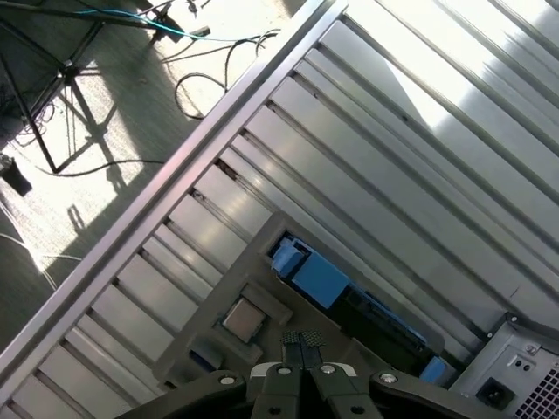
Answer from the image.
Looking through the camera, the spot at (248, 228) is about 354 mm away.
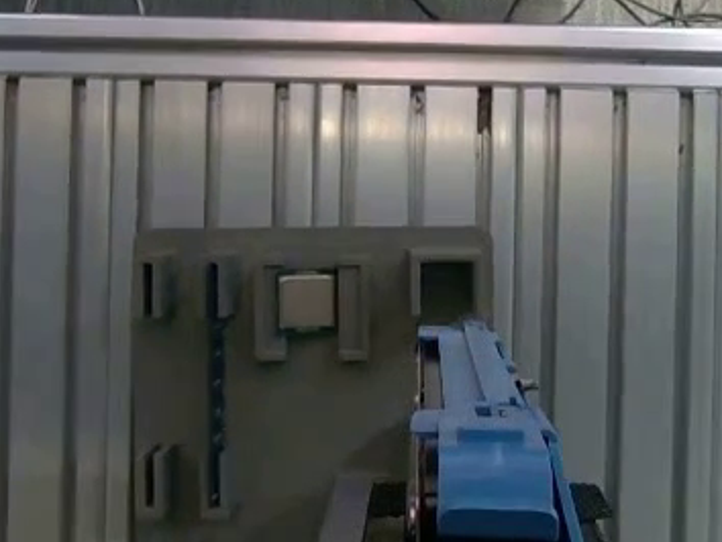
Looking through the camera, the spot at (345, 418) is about 476 mm away.
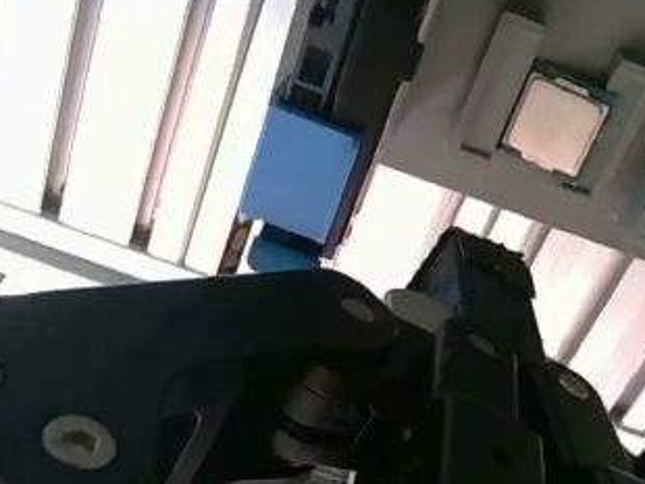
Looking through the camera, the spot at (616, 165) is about 317 mm away.
